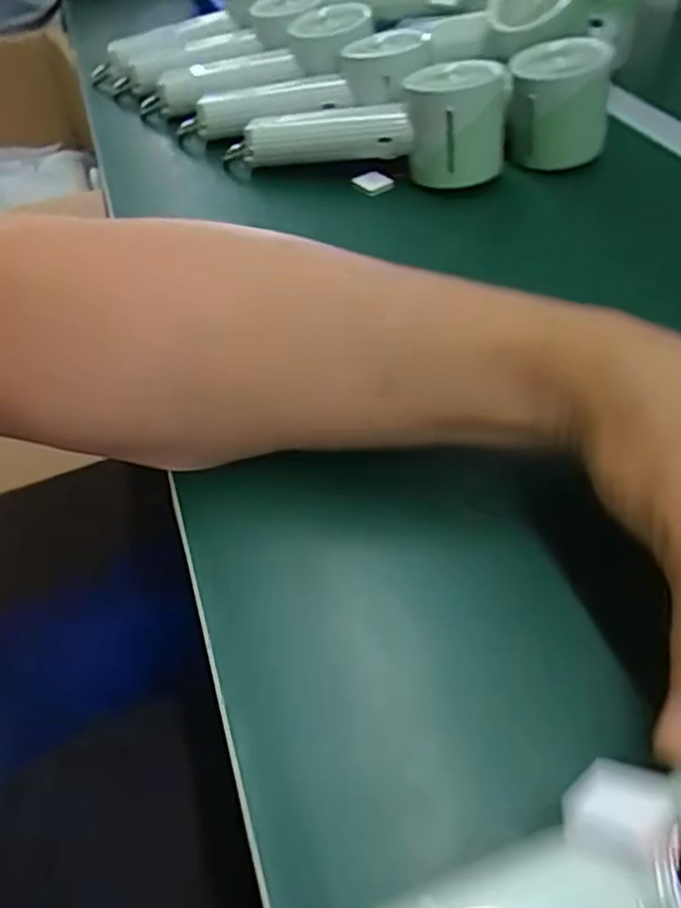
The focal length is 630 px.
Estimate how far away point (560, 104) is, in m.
0.396
